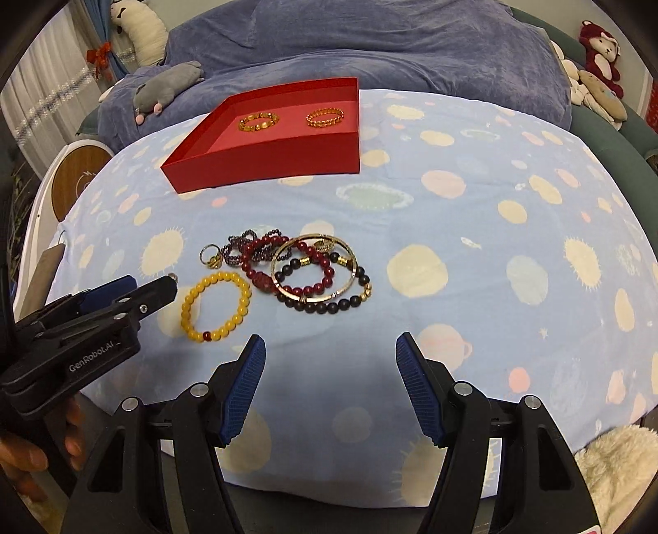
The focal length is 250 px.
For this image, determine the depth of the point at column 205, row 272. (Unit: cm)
Close to 21 cm.

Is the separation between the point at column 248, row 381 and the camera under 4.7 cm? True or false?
false

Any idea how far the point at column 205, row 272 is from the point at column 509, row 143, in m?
Around 0.43 m, point to point.

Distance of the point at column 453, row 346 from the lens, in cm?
Depth: 15 cm.

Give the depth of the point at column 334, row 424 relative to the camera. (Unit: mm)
I'd estimate 137 mm.

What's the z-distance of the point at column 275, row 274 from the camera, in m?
Around 0.19 m.

